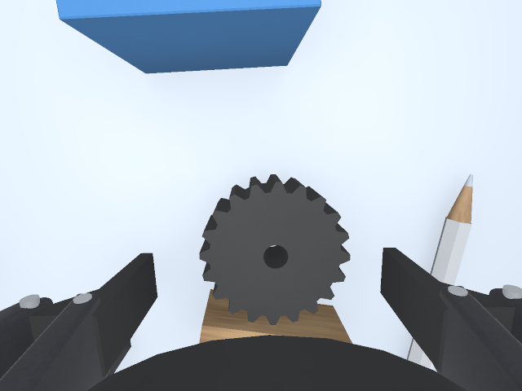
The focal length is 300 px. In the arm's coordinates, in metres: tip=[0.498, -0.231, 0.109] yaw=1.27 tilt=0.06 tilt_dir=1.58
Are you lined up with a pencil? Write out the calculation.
Pencil: at (449, 252)
Going straight down, the gripper lands at: (266, 262)
Error right in the image ≈ 0.078 m
Error up in the image ≈ 0.004 m
Image right, in the arm's axes = (cos(yaw), sin(yaw)) = (cos(1.27), sin(1.27)) = (0.296, 0.955)
Image up, in the arm's axes = (-sin(yaw), cos(yaw)) = (-0.955, 0.296)
Move = error right × image right + error up × image up = 0.078 × (0.296, 0.955) + 0.004 × (-0.955, 0.296) = (0.019, 0.076) m
Target = tip + move = (0.498, -0.231) + (0.019, 0.076) = (0.517, -0.155) m
Distance to move = √(0.019² + 0.076²) = 0.078 m
Lined up (within 0.02 m)? 0.078 ≥ 0.02, so no
